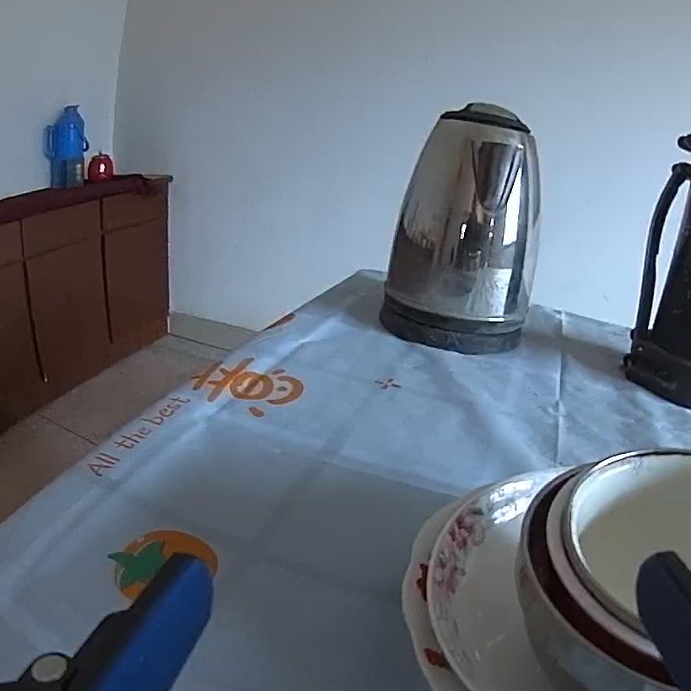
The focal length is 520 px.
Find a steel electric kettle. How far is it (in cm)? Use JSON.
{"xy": [466, 229], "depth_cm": 47.6}
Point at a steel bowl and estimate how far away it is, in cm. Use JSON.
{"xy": [572, 644], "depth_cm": 13.4}
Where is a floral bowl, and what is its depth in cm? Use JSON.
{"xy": [475, 593], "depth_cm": 21.6}
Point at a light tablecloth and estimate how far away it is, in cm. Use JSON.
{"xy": [285, 473], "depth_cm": 30.8}
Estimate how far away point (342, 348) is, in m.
0.479
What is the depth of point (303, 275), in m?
2.009
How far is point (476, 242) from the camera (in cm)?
48.3
